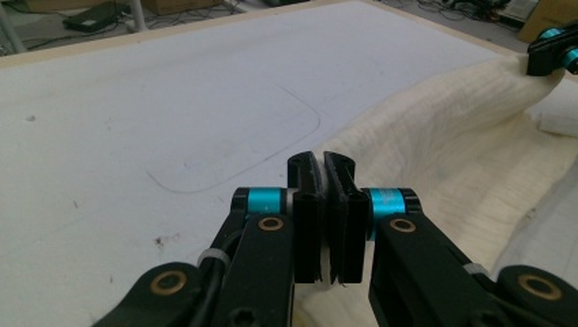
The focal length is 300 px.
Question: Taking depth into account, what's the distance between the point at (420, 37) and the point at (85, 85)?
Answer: ~16.8 inches

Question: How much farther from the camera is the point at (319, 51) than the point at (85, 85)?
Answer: ~3.9 inches

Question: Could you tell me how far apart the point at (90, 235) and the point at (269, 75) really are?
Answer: ~8.3 inches

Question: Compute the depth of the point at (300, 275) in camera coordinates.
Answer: ~3.1 inches

